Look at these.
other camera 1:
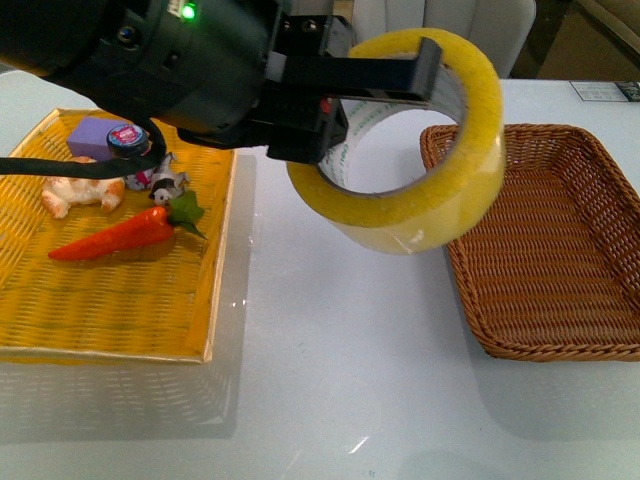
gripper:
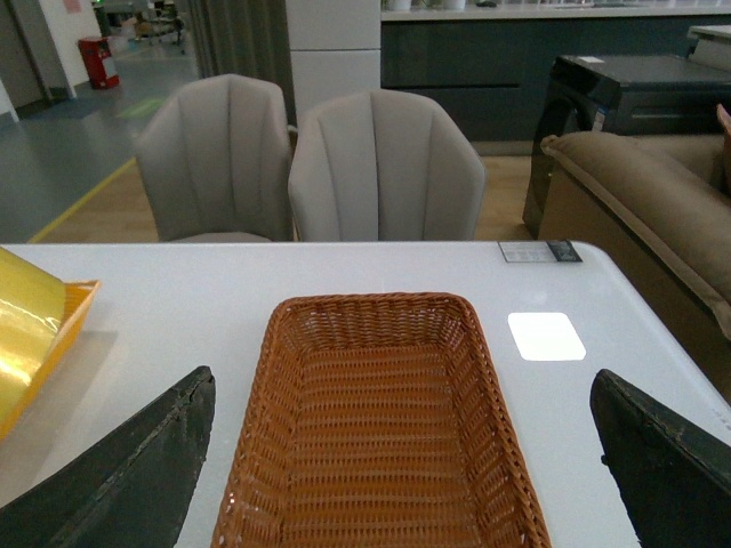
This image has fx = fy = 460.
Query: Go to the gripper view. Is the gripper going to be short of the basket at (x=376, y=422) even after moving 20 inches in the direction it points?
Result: No
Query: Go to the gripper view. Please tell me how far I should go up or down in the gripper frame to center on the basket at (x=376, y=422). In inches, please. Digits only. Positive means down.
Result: +11.9
